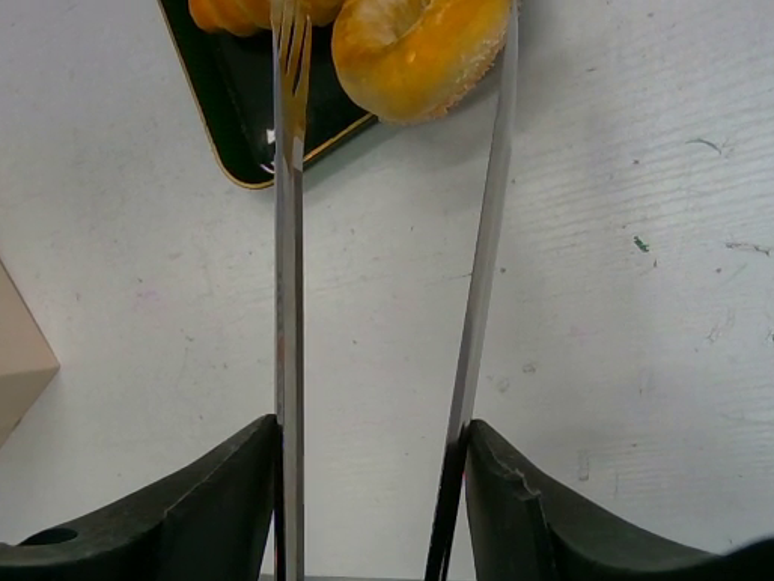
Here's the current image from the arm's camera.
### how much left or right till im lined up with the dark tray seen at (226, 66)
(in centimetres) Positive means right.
-9.4

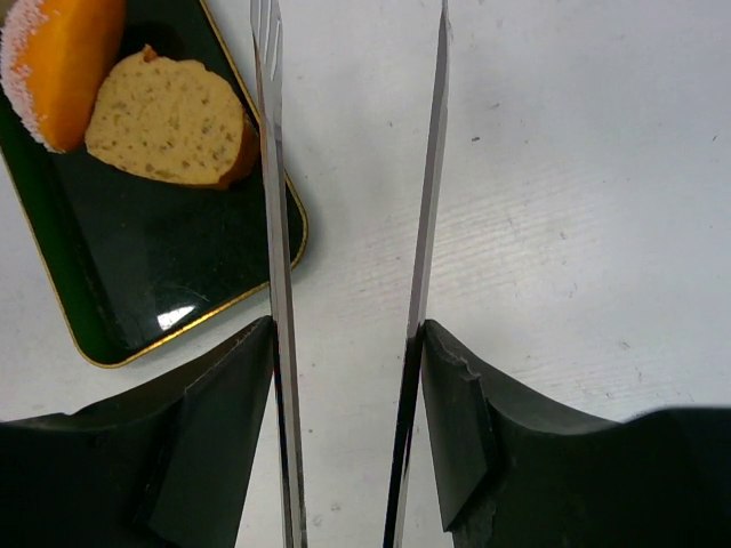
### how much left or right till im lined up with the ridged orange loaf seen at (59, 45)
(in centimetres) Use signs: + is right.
-17.5

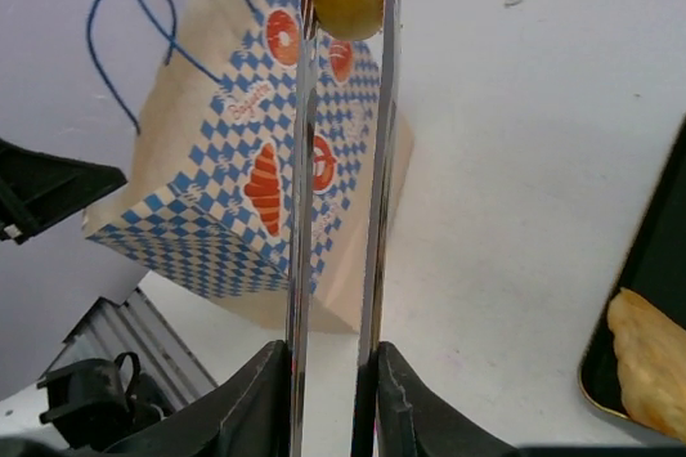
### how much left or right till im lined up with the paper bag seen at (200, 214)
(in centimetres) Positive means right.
-10.7

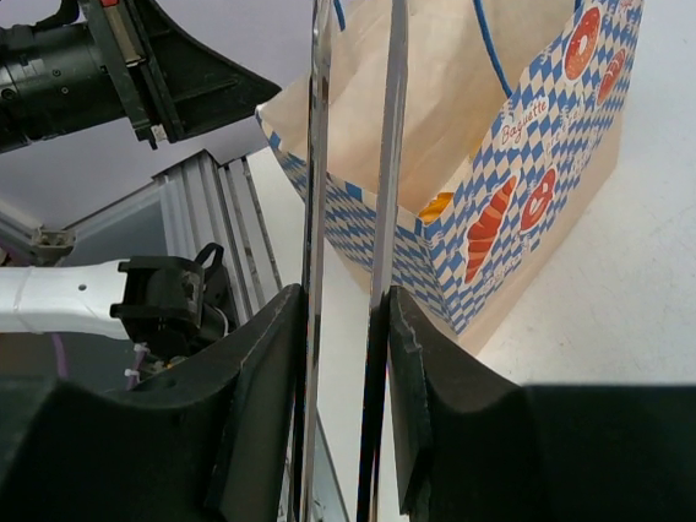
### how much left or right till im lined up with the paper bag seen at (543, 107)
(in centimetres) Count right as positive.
11.7

